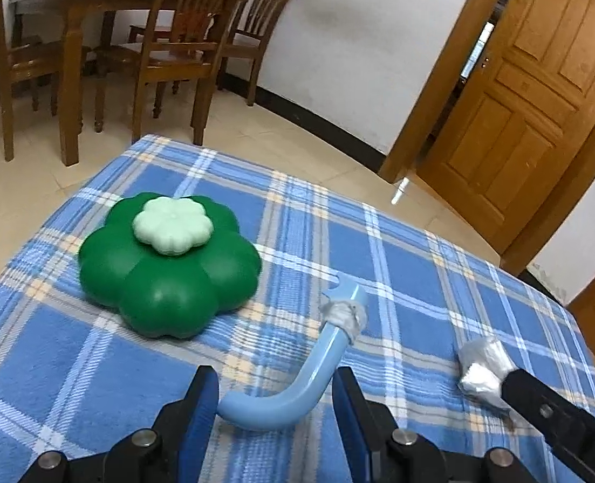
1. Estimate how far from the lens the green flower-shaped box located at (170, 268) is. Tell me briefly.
Somewhere near 14.1 cm.
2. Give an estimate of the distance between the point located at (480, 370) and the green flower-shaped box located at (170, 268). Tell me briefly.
Roughly 18.2 cm.
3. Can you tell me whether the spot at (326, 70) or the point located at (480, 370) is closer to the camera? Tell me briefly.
The point located at (480, 370) is closer to the camera.
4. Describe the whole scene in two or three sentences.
A green flower-shaped object with a pale green top and a light blue curved piece rest on a checked cloth, with a crumpled silvery item off to the right. Black gripper parts reach in from the bottom of the view. Behind them are wooden chairs, a table, a tiled floor and a wooden door.
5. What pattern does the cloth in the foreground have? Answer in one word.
Plaid
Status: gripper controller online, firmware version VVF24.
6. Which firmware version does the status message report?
The status message reports firmware version VVF24.
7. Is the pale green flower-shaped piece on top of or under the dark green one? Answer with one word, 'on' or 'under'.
On
